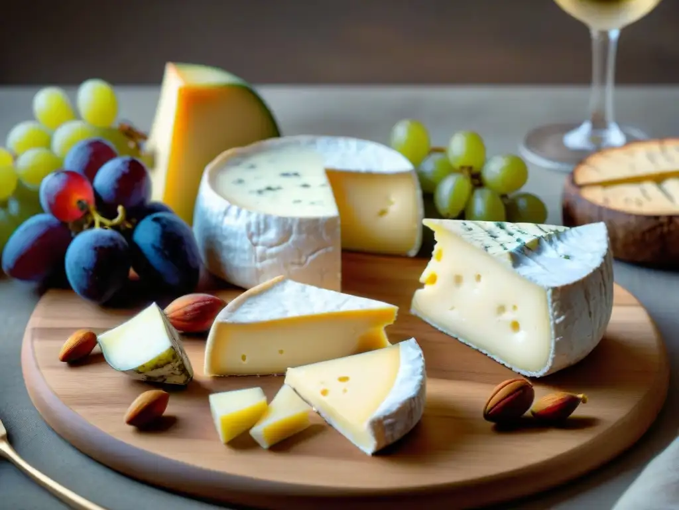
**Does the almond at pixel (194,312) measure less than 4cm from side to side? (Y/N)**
Y.

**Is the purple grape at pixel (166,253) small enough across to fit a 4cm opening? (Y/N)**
Y.

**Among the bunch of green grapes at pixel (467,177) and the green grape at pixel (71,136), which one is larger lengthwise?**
bunch of green grapes

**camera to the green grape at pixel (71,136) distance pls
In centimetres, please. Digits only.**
64.3

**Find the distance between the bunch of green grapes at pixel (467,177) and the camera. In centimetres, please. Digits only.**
63.3

